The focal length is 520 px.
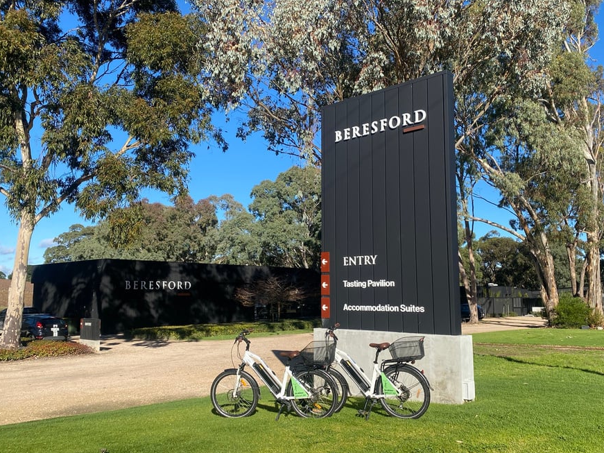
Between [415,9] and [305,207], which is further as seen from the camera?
[305,207]

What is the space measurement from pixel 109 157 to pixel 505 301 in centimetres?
4171

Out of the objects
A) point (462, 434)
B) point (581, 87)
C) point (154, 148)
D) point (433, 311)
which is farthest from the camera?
point (581, 87)

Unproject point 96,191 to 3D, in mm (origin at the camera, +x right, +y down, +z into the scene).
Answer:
(-6925, -1163, 17711)

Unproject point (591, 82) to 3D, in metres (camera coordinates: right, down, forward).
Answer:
(16.38, -8.13, 28.98)

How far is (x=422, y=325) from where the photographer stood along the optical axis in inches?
291

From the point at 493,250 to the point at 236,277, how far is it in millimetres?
43178

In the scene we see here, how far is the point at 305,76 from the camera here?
75.5 feet

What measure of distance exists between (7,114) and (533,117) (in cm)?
2233

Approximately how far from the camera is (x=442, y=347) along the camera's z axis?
23.1 feet

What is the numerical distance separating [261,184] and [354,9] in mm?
19619

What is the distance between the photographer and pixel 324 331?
8030 millimetres

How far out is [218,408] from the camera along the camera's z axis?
256 inches

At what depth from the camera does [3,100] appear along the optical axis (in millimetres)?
16392

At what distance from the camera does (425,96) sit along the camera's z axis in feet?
25.5

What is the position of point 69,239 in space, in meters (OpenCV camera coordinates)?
(-25.73, 1.47, 58.36)

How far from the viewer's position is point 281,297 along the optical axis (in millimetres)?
31571

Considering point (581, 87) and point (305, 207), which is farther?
point (305, 207)

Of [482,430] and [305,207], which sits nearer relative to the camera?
[482,430]

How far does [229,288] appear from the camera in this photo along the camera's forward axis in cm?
3277

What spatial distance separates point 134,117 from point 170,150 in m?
1.98

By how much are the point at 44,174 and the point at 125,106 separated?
3474mm

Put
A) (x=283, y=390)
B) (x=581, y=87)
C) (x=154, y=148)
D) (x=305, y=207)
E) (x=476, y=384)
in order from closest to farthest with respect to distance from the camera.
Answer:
(x=283, y=390) < (x=476, y=384) < (x=154, y=148) < (x=581, y=87) < (x=305, y=207)
